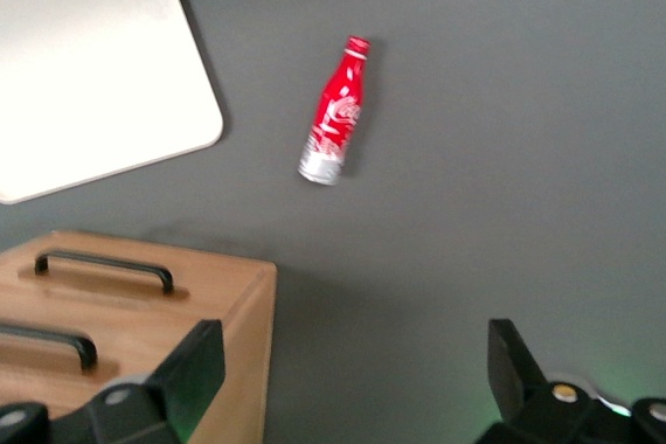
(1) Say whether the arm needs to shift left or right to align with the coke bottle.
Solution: left
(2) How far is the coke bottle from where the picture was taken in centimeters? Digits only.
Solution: 56.2
